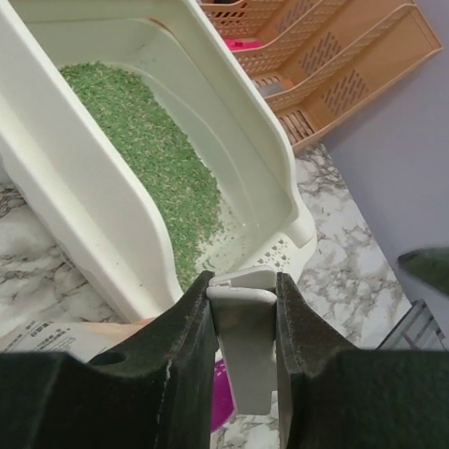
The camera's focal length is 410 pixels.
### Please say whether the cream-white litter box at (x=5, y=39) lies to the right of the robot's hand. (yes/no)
No.

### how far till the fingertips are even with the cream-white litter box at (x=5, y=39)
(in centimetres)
22.8 centimetres.

